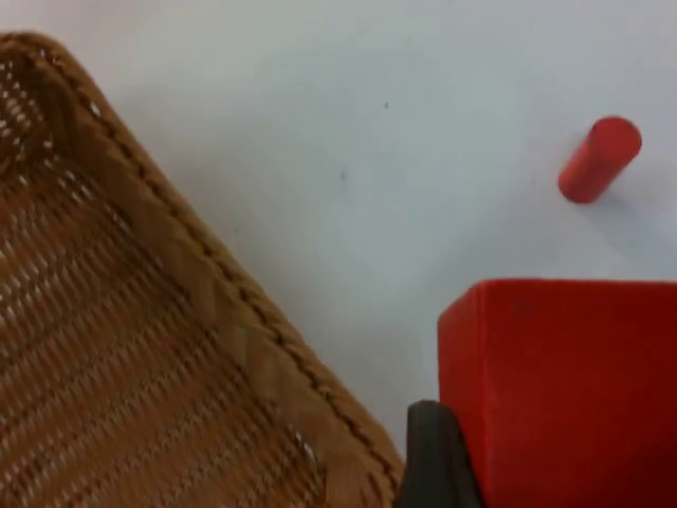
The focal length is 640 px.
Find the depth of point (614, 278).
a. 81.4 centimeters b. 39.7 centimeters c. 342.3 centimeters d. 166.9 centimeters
b.

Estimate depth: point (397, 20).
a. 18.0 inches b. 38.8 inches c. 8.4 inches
a.

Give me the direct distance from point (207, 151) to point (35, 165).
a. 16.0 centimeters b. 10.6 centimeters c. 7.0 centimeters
b.

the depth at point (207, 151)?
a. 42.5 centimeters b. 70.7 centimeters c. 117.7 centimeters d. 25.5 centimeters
a.

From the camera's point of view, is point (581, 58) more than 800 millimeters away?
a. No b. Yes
a.

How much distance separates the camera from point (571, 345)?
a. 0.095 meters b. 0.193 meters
a.

